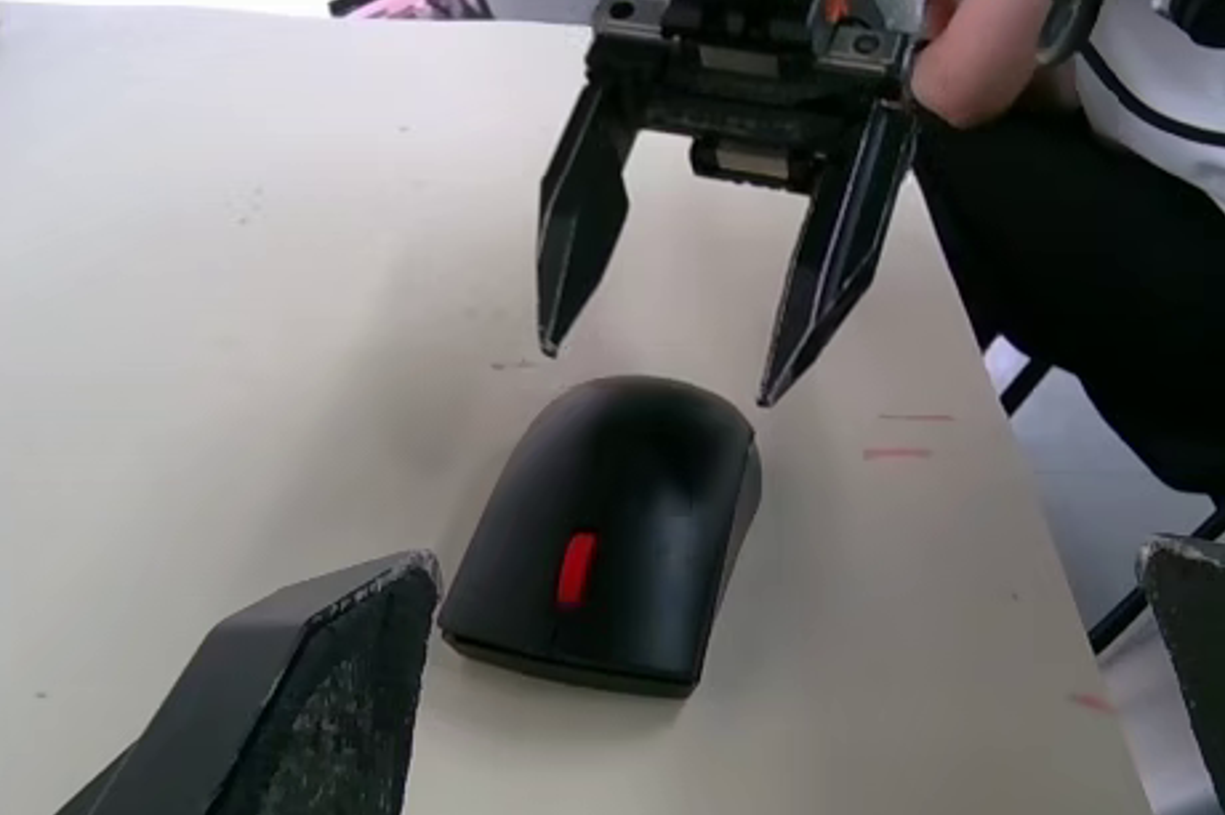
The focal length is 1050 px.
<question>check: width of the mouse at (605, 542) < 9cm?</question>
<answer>yes</answer>
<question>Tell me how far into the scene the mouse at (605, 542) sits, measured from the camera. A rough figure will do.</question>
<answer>0.23m</answer>
